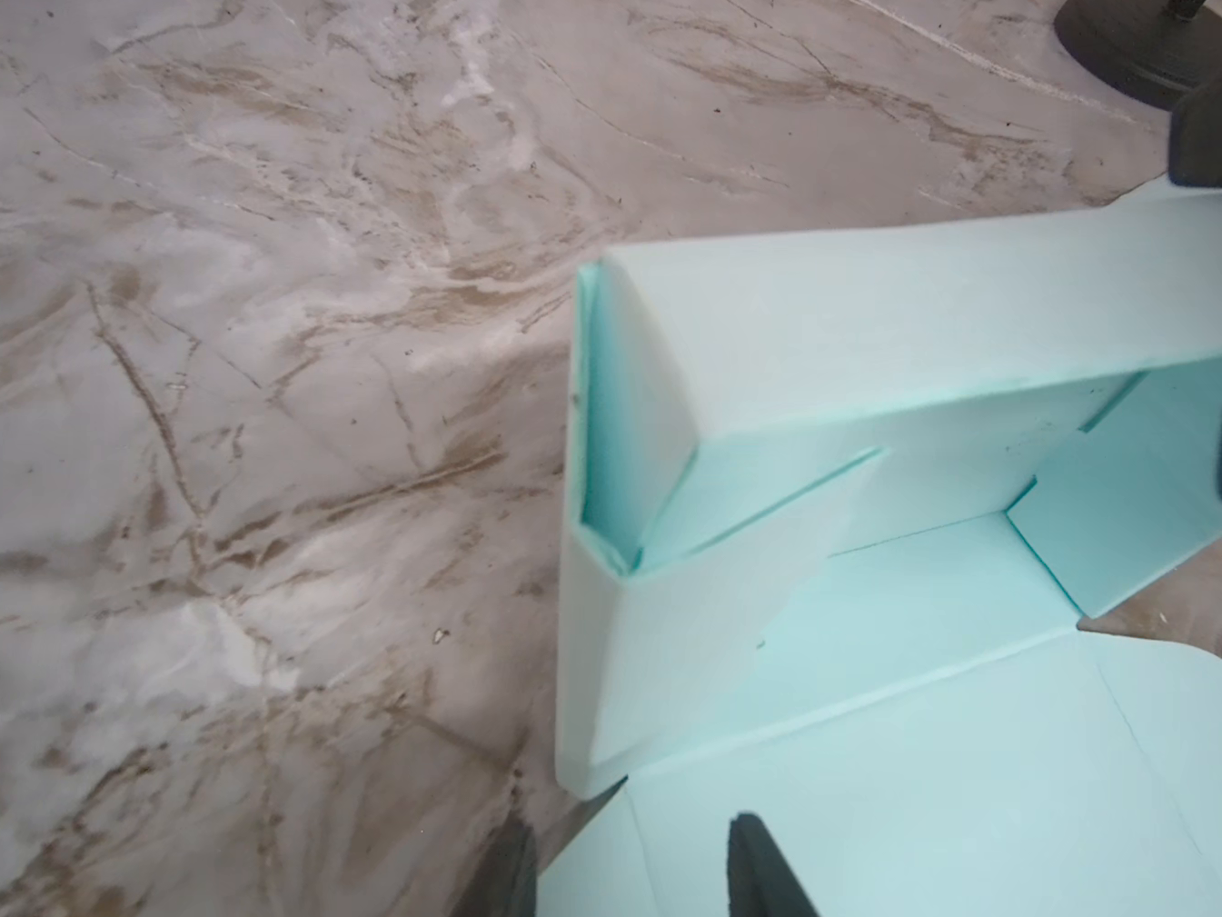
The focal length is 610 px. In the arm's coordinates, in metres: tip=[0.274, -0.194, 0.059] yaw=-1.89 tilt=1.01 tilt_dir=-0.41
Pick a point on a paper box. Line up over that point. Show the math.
Paper box: at (972, 760)
Where the gripper would land: (591, 877)
Error right in the picture ≈ 0.100 m
Error up in the picture ≈ 0.025 m
Picture right, in the arm's axes = (cos(yaw), sin(yaw)) = (cos(-1.89), sin(-1.89)) = (-0.314, -0.949)
Picture up, in the arm's axes = (-sin(yaw), cos(yaw)) = (0.949, -0.314)
Move = error right · picture right + error up · picture up = 0.100 · (-0.314, -0.949) + 0.025 · (0.949, -0.314) = (-0.008, -0.103) m
New position = tip + move = (0.274, -0.194) + (-0.008, -0.103) = (0.266, -0.297) m
Length of the move = √((-0.008)² + (-0.103)²) = 0.103 m
Lined up before the move (within 0.02 m)? 0.103 ≥ 0.02, so no
